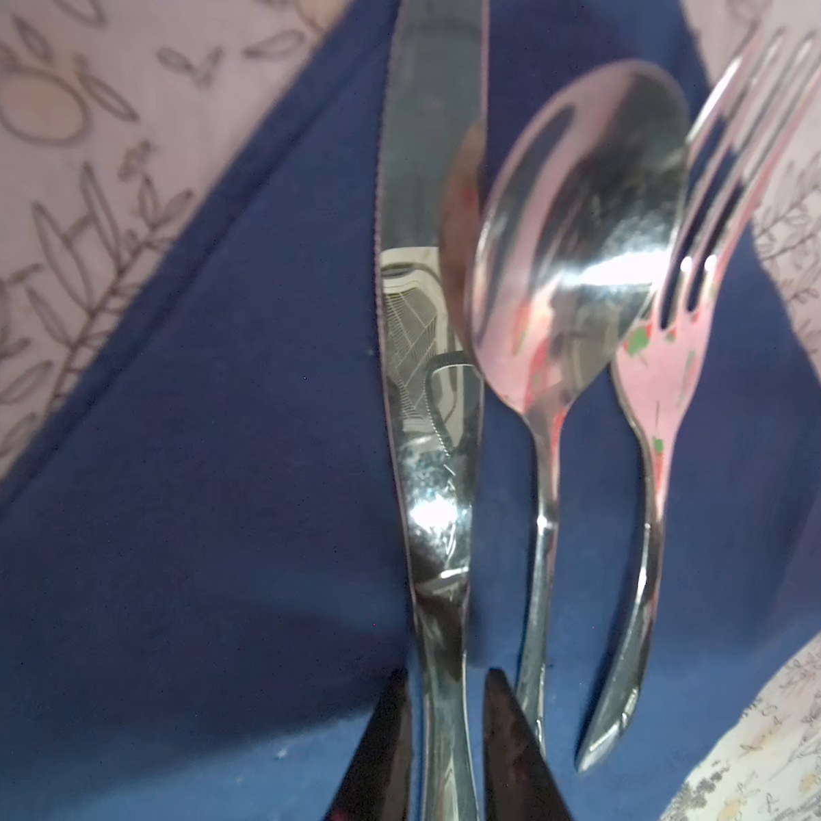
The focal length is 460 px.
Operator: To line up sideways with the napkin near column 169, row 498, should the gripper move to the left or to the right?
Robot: left
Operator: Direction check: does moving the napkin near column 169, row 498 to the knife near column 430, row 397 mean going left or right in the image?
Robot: right
